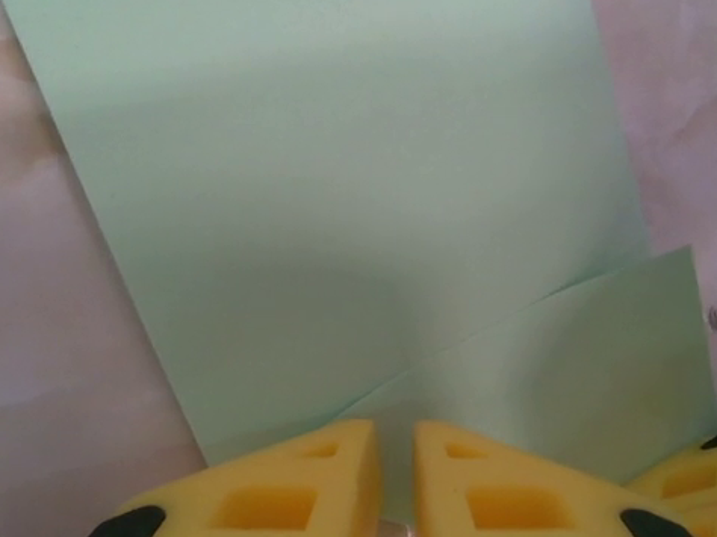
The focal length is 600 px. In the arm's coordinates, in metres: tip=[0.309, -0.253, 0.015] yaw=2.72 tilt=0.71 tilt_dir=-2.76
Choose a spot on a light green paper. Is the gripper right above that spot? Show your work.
Light green paper: at (324, 80)
Spot straight below the gripper: (385, 444)
Error right in the image ≈ -0.011 m
Error up in the image ≈ 0.057 m
Image right, in the arm's axes = (cos(yaw), sin(yaw)) = (cos(2.72), sin(2.72)) = (-0.912, 0.409)
Image up, in the arm's axes = (-sin(yaw), cos(yaw)) = (-0.409, -0.912)
Move = error right * image right + error up * image up = -0.011 * (-0.912, 0.409) + 0.057 * (-0.409, -0.912) = (-0.013, -0.056) m
New position = tip + move = (0.309, -0.253) + (-0.013, -0.056) = (0.296, -0.309) m
Length of the move = sqrt((-0.013)^2 + (-0.056)^2) = 0.057 m
Lined up (within 0.02 m)? 0.057 >= 0.02, so no
